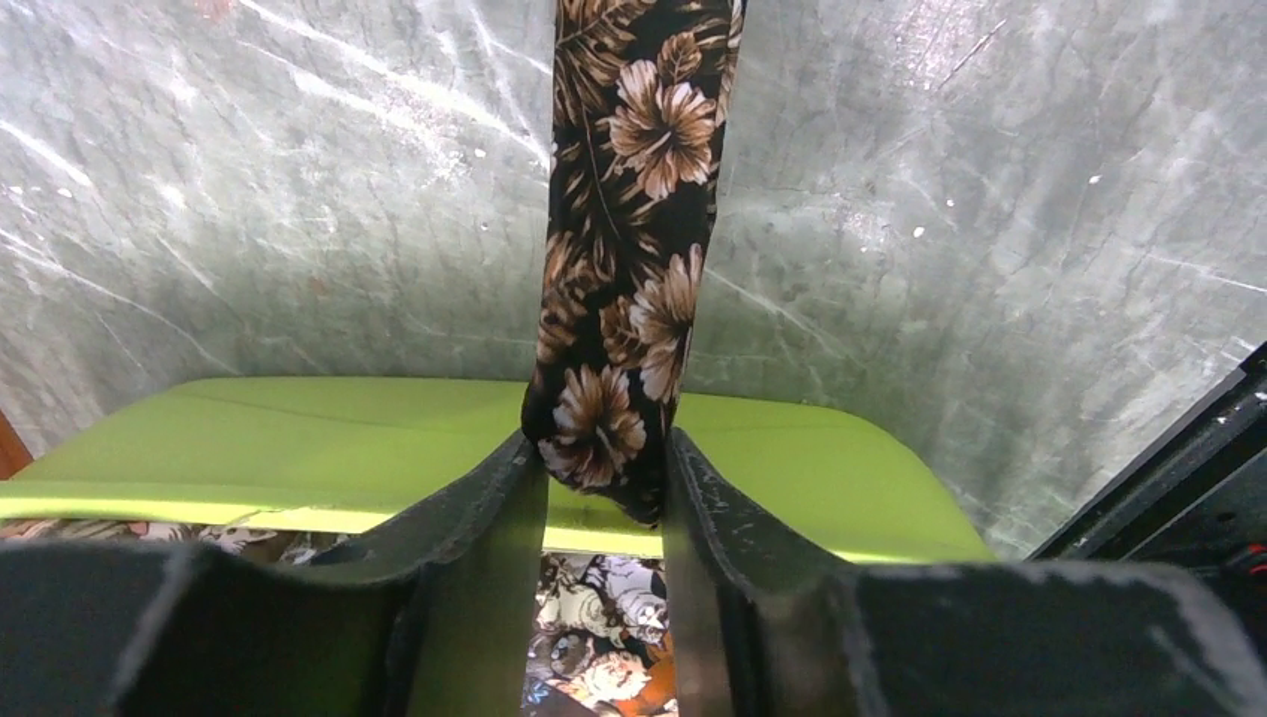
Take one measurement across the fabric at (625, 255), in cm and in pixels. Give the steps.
True size ≈ 3.0 cm
Edges: (548, 249), (702, 262)
Apparent size = √((702 − 548)² + (262 − 249)²) = 155 px
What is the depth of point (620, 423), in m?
0.133
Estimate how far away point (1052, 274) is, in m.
0.188
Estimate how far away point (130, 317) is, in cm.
23.3
